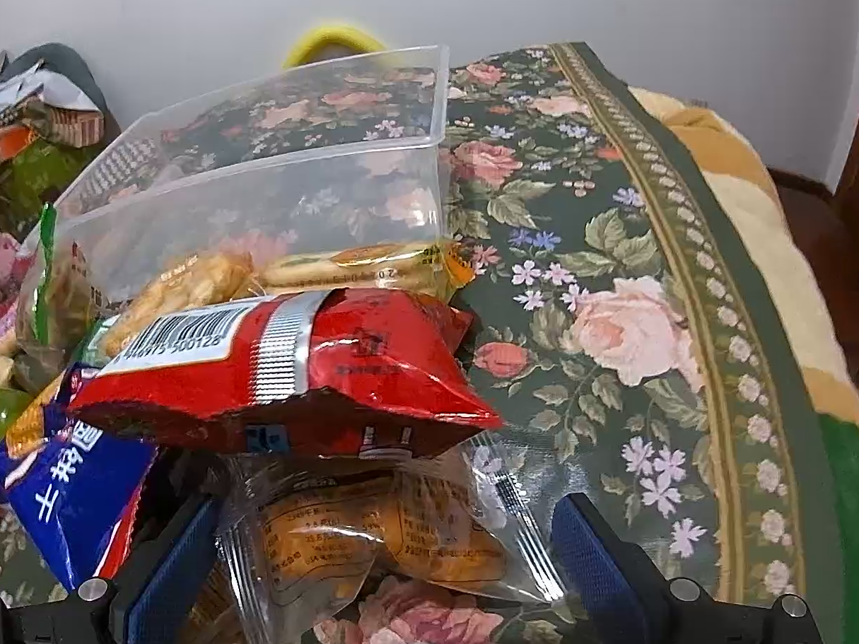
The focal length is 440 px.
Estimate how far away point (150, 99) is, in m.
1.162
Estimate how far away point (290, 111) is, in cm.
27.0
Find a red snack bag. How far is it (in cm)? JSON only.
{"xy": [343, 370], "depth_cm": 7.4}
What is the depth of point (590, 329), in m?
0.158
